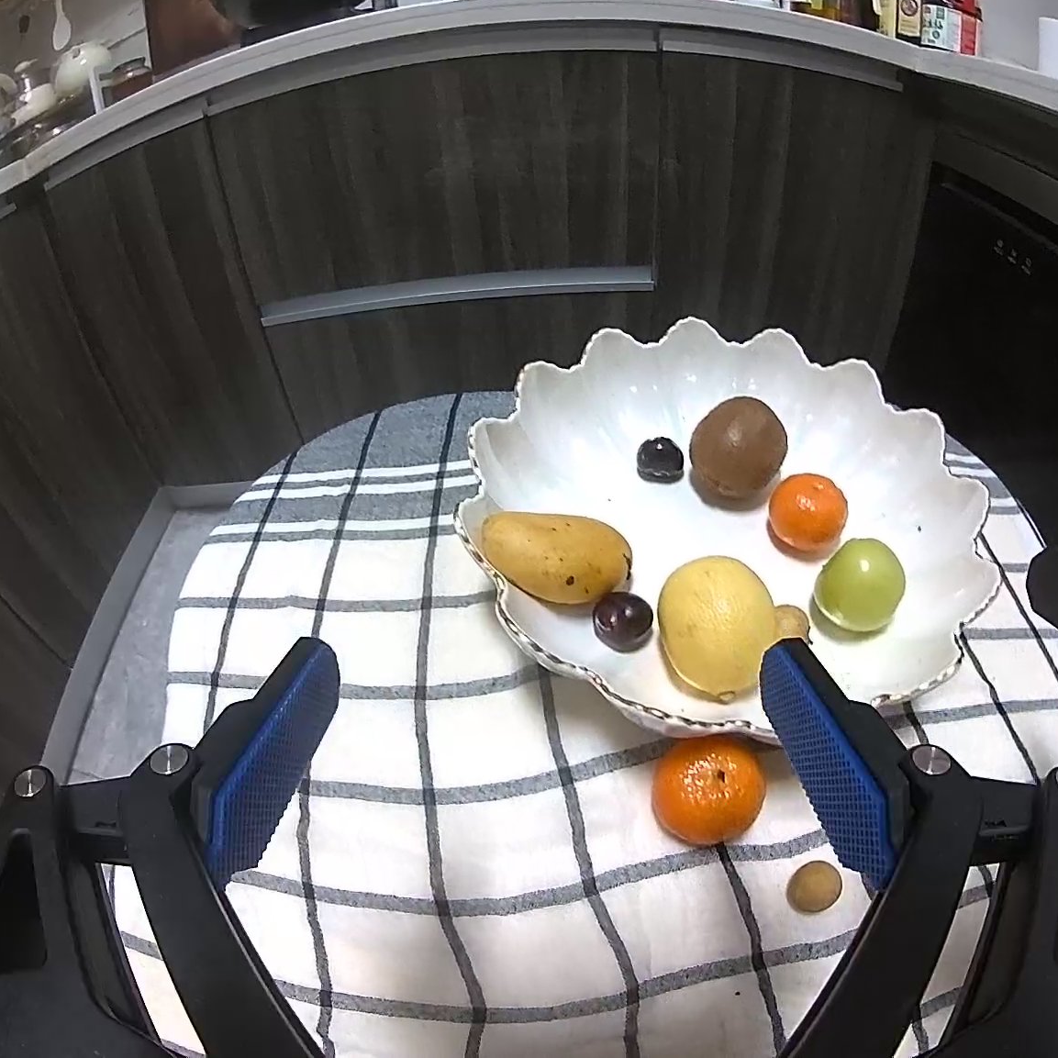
Cropping steadily from the right border, which object starts losing pixels first: the yellow mango or the green apple? Answer: the green apple
In a mirrored copy of this image, which would be further right, the yellow mango or the kiwi? Answer: the yellow mango
If the photo were rotated a quarter turn counterclockwise, would the orange mandarin at <707, 789> end up nearer the bottom or top? Answer: top
